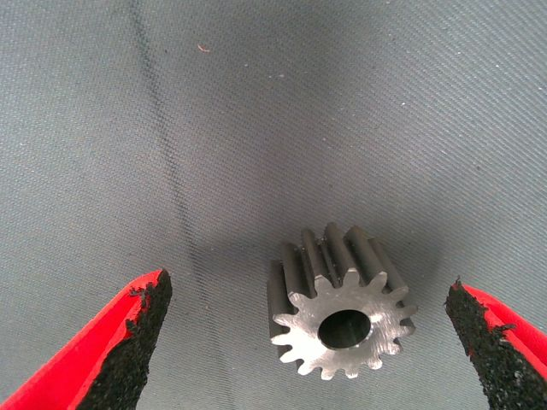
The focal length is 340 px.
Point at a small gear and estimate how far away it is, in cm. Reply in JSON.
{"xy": [337, 292], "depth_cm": 8.4}
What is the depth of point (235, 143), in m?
0.093
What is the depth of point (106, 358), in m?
0.064
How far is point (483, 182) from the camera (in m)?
0.106
